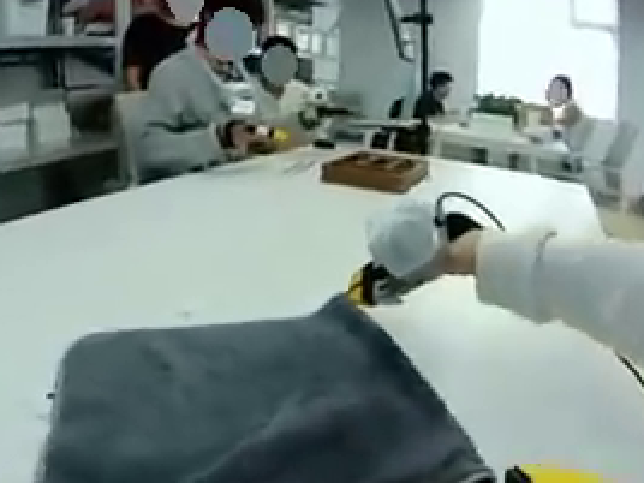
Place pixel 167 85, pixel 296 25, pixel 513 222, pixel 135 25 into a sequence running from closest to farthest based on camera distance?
pixel 513 222, pixel 167 85, pixel 135 25, pixel 296 25

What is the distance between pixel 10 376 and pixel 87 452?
0.174 meters

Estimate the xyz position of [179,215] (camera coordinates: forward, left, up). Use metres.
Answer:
(1.069, 0.308, 0.058)

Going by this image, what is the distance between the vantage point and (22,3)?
177.6 centimetres

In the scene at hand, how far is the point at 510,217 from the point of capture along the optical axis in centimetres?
125.4

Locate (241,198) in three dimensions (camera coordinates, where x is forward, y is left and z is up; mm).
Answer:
(1246, 198, 108)

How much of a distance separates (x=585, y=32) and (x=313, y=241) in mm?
6012

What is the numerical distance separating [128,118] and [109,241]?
970 millimetres

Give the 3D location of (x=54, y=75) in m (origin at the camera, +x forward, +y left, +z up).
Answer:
(2.688, 1.598, 1.048)

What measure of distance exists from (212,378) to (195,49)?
4.737 ft

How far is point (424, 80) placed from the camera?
2.374 metres

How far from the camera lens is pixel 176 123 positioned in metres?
1.630

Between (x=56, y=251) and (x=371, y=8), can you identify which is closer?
(x=56, y=251)

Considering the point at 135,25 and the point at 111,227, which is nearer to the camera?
the point at 111,227

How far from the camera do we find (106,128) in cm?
305.9

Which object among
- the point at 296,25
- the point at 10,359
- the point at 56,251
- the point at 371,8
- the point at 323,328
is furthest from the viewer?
the point at 371,8

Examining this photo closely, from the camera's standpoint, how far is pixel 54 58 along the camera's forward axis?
8.679ft

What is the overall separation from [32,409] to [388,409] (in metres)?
0.339

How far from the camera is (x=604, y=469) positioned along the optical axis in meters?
0.399

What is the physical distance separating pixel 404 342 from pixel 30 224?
0.799 m

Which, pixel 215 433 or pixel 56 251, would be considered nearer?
pixel 215 433

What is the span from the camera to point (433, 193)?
1.440 m

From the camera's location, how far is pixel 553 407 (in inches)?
19.50
